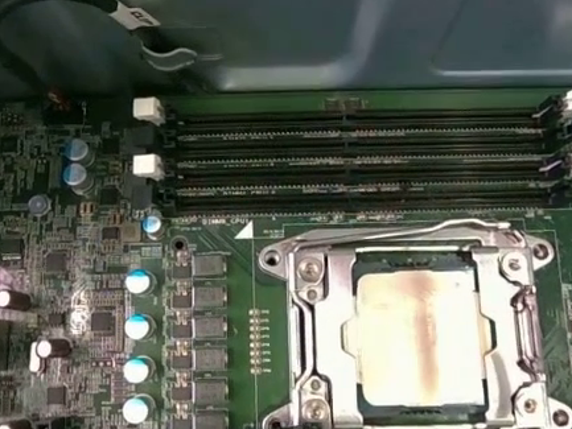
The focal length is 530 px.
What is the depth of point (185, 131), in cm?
18.5
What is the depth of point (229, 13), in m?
0.156
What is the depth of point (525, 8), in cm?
15.2
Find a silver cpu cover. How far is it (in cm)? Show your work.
Pixel: (415, 322)
Endpoints: (289, 349), (539, 332)
Size in the image = √((539 - 289)² + (349 - 332)²) = 251 px
Physical size ≈ 8.3 cm
Distance = focal length × physical size / size in the image = 530 × 8.3 / 251 = 17.5 cm
